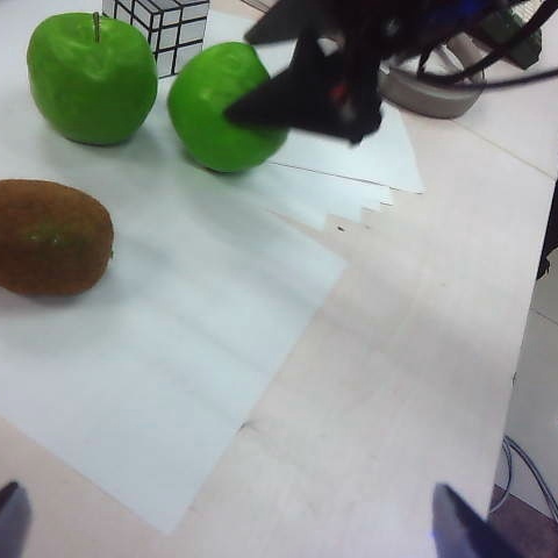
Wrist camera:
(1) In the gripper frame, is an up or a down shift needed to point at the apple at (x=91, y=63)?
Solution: up
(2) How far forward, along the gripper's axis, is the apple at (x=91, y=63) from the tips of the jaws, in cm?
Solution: 27
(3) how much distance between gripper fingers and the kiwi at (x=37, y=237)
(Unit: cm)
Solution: 20
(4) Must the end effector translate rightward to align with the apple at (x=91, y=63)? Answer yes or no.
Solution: No
